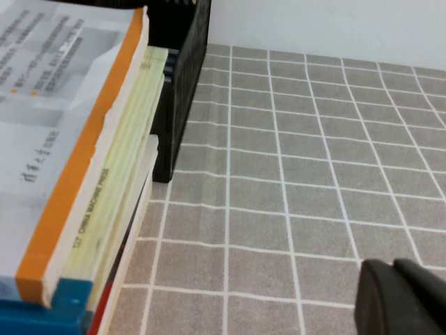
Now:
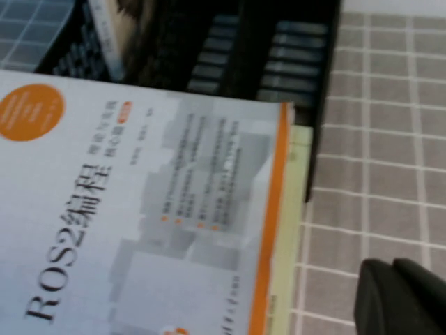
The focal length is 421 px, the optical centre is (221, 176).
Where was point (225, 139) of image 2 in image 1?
[65, 30]
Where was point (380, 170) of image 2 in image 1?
[243, 158]
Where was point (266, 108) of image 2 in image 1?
[119, 13]
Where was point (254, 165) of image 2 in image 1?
[97, 50]
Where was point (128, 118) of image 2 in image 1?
out of view
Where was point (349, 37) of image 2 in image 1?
[214, 61]
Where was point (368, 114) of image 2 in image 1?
[231, 115]
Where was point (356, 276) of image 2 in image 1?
[218, 247]
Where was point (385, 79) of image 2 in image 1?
[246, 93]
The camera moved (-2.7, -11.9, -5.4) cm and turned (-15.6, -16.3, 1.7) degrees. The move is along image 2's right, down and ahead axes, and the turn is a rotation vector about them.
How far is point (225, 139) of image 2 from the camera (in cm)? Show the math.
Same point in image 1: (65, 30)
Lens distortion: small
Without the rotation = (65, 30) rotated by (15.6, 16.3, -1.7) degrees = (174, -97)
Disparity in y = -97 - 139 = -236 px
Pixels from centre = -97 - 176 = -273 px
Depth = (focal length · move down - pixels from centre · move ahead) / disparity = (421 · (-11.9) - (-273) · (-5.4)) / (-236) = (-5009.9 - 1474.2) / (-236) = -6484.1 / (-236) = 27.5 cm
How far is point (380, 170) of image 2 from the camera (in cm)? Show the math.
Same point in image 1: (243, 158)
Lens distortion: small
Without the rotation = (243, 158) rotated by (15.6, 16.3, -1.7) degrees = (371, 31)
Disparity in y = 31 - 170 = -139 px
Pixels from centre = 31 - 176 = -145 px
Depth = (focal length · move down - pixels from centre · move ahead) / disparity = (421 · (-11.9) - (-145) · (-5.4)) / (-139) = (-5009.9 - 783) / (-139) = -5792.9 / (-139) = 41.7 cm
